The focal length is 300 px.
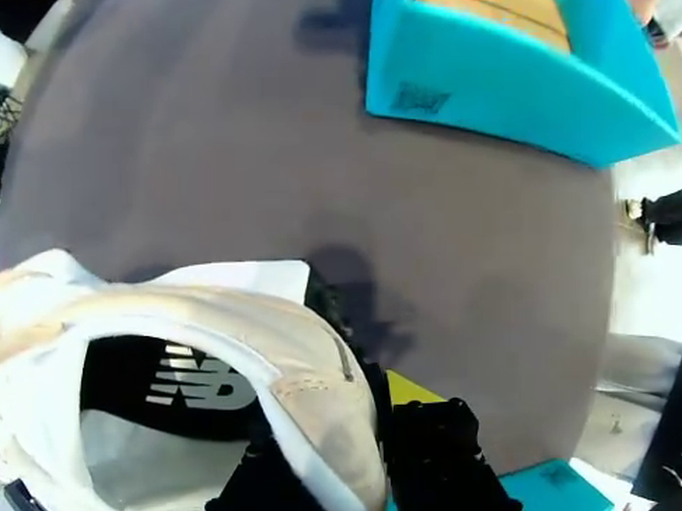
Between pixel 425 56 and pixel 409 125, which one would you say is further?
pixel 409 125

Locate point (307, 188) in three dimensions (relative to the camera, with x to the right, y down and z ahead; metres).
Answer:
(-0.029, -0.057, 0.247)

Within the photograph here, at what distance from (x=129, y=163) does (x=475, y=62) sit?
0.32m

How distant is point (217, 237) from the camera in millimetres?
246

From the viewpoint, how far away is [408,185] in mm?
249

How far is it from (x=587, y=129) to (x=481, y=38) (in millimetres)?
157

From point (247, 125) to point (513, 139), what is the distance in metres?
0.26

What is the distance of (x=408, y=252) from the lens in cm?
25.0

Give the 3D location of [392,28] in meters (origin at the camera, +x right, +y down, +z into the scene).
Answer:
(0.026, -0.130, 0.130)

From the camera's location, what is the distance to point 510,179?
0.827 feet

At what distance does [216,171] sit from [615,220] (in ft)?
1.54

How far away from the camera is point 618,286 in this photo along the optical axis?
25.9cm

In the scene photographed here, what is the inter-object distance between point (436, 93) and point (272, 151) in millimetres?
146

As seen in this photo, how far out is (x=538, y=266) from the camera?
25.4cm

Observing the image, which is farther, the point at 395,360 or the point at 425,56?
the point at 395,360

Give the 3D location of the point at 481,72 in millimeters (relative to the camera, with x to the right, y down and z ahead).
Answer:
(89, -123, 151)

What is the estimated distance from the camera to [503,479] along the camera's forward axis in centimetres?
25.0

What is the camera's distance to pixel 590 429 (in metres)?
0.26

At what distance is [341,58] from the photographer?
0.25 meters

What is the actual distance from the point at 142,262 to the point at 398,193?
0.25 meters

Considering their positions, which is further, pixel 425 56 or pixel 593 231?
pixel 593 231
